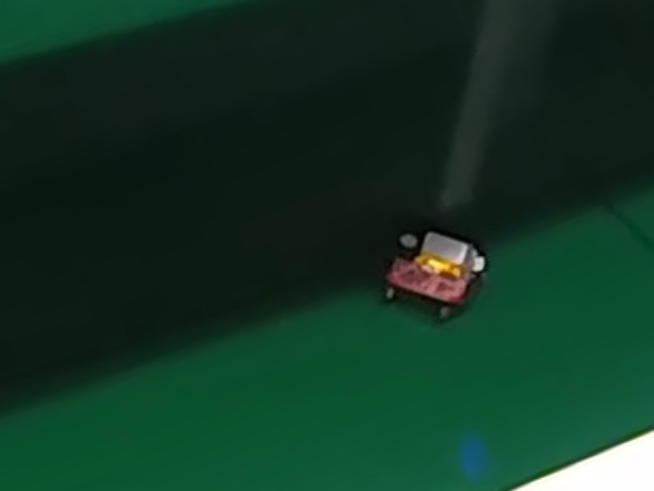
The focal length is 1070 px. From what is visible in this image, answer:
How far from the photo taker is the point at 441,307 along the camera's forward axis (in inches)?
17.49

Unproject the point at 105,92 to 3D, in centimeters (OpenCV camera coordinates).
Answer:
(-16.2, -11.2, 76.8)

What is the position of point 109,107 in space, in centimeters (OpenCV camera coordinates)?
(-16.0, -10.1, 77.1)

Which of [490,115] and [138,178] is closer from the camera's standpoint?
[138,178]

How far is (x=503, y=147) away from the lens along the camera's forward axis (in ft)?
3.23

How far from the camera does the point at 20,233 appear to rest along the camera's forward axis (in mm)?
734

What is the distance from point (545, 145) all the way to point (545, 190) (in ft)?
0.14

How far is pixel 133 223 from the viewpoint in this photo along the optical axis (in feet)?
2.58

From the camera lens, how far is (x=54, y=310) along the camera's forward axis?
2.426 ft

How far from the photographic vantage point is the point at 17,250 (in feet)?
2.40

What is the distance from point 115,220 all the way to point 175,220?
4.9 cm

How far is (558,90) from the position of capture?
0.97 meters

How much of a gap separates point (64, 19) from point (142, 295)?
0.21 metres

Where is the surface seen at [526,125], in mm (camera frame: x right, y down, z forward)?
(168, -106, 974)

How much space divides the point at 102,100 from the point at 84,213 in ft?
0.28

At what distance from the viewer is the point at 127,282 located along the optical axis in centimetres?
77.2

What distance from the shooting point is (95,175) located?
768 millimetres

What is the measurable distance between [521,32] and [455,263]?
20.20 inches
